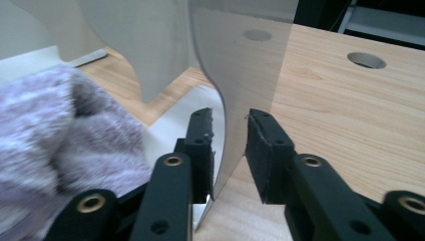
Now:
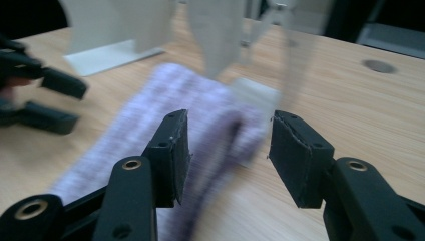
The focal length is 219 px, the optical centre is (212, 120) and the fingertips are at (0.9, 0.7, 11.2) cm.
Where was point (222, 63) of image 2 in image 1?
[162, 71]
